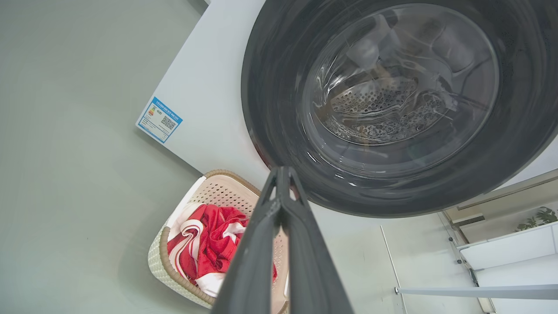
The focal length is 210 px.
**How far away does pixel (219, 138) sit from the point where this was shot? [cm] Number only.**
45.2

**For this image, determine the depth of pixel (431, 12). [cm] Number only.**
25.4

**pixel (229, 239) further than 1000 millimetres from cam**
No

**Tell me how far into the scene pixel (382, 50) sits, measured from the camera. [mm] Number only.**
318

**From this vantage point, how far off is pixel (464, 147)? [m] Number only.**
0.357

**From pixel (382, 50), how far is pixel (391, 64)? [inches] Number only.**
1.1

